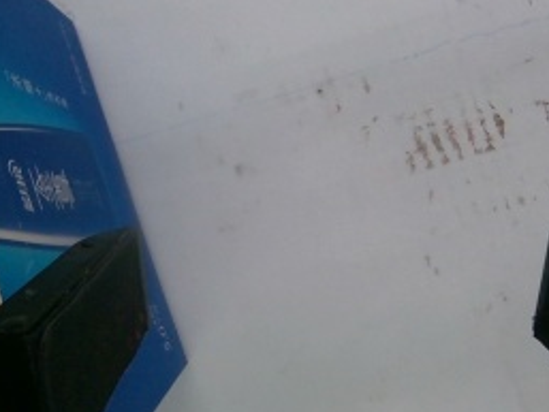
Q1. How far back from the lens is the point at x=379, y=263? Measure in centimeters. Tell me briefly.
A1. Somewhere near 31.8 cm.

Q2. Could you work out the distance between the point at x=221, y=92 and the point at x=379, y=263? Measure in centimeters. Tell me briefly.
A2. Straight line: 15.9 cm.

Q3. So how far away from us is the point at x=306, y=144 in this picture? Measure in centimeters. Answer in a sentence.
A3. The camera is 31.7 cm from the point at x=306, y=144.

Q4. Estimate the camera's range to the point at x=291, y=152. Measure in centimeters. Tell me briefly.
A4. Close to 31.8 cm.

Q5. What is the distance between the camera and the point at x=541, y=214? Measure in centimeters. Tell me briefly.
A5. 31.3 cm.

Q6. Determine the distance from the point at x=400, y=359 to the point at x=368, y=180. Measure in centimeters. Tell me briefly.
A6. approx 12.8 cm

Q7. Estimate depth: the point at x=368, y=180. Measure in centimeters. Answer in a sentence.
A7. The point at x=368, y=180 sits about 31.7 cm away.

